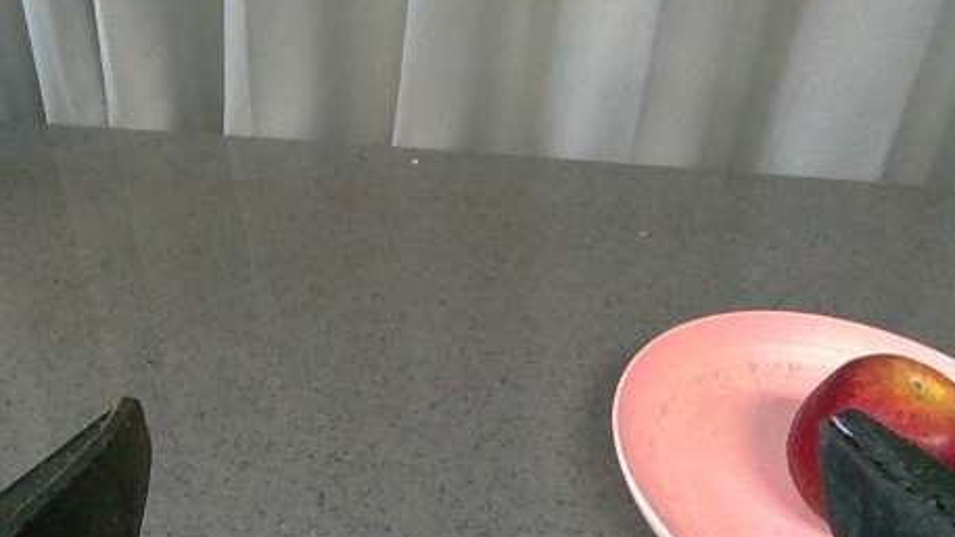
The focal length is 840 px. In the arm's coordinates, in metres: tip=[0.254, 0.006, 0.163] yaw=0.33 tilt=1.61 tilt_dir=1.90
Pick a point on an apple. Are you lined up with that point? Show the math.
Apple: at (895, 391)
Where the gripper would land, going straight down: below the image
Gap right in the image ≈ 0.213 m
Gap up in the image ≈ 0.212 m
Image right, in the arm's axes = (cos(yaw), sin(yaw)) = (cos(0.33), sin(0.33)) = (0.946, 0.324)
Image up, in the arm's axes = (-sin(yaw), cos(yaw)) = (-0.324, 0.946)
Move = gap right × image right + gap up × image up = 0.213 × (0.946, 0.324) + 0.212 × (-0.324, 0.946) = (0.133, 0.270) m
New position = tip + move = (0.254, 0.006) + (0.133, 0.270) = (0.387, 0.276) m
Length of the move = √(0.133² + 0.270²) = 0.301 m
Lined up (within 0.02 m)? 0.301 ≥ 0.02, so no
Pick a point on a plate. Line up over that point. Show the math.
Plate: at (709, 398)
Where the gripper would land, going straight down: below the image
Gap right in the image ≈ 0.172 m
Gap up in the image ≈ 0.294 m
Image right, in the arm's axes = (cos(yaw), sin(yaw)) = (cos(0.33), sin(0.33)) = (0.946, 0.324)
Image up, in the arm's axes = (-sin(yaw), cos(yaw)) = (-0.324, 0.946)
Move = gap right × image right + gap up × image up = 0.172 × (0.946, 0.324) + 0.294 × (-0.324, 0.946) = (0.067, 0.334) m
New position = tip + move = (0.254, 0.006) + (0.067, 0.334) = (0.321, 0.340) m
Length of the move = √(0.067² + 0.334²) = 0.341 m
Lined up before moving (within 0.02 m)? 0.341 ≥ 0.02, so no
